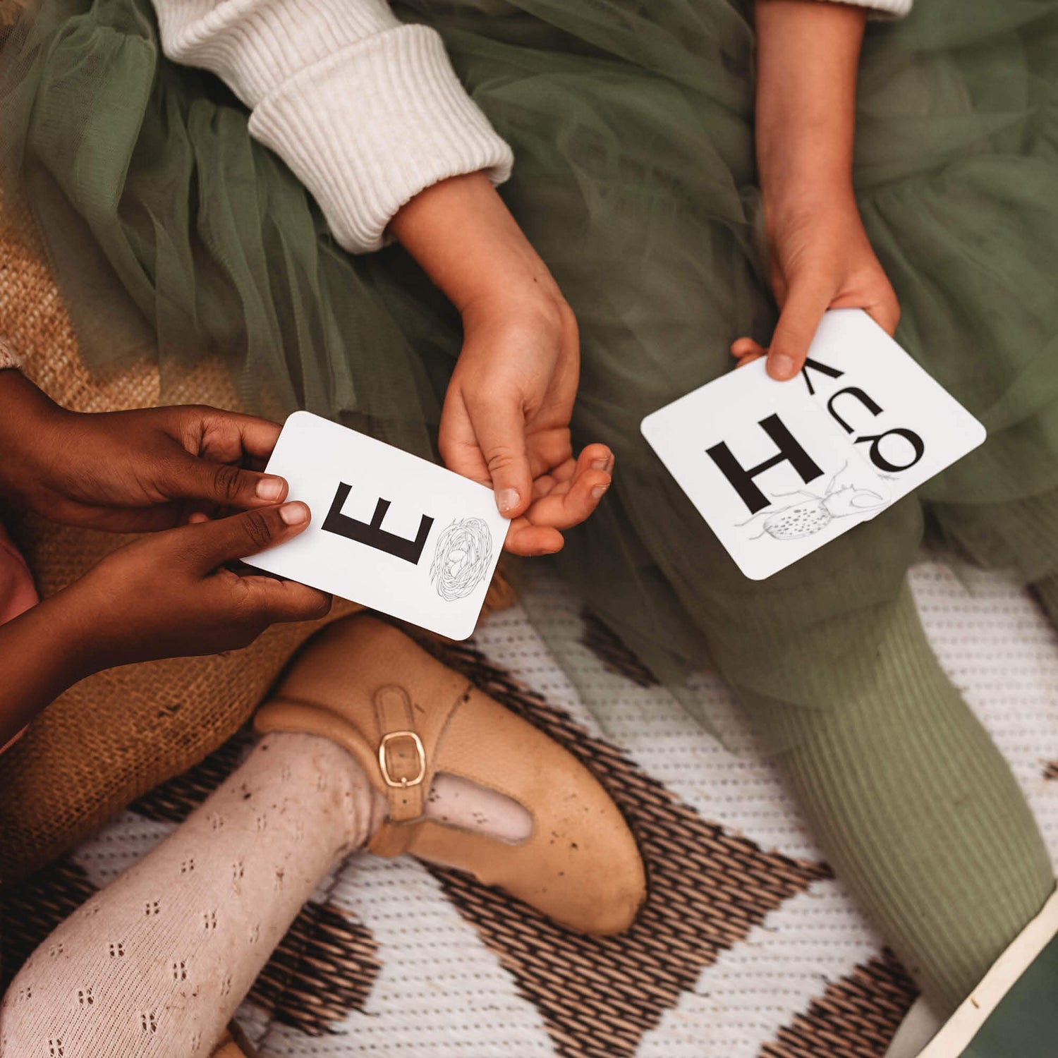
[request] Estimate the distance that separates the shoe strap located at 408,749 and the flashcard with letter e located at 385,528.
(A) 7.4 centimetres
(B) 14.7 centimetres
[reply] (B) 14.7 centimetres
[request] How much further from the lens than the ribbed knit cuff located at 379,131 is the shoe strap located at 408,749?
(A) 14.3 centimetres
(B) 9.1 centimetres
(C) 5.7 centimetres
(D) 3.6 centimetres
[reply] (B) 9.1 centimetres
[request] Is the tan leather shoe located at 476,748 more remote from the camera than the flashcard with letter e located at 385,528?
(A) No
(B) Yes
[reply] (B) Yes
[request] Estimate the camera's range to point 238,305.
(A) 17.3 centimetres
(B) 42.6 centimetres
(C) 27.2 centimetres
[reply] (B) 42.6 centimetres
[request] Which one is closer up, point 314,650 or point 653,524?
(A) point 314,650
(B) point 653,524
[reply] (B) point 653,524
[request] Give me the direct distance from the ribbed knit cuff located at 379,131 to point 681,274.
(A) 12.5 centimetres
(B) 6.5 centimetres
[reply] (A) 12.5 centimetres
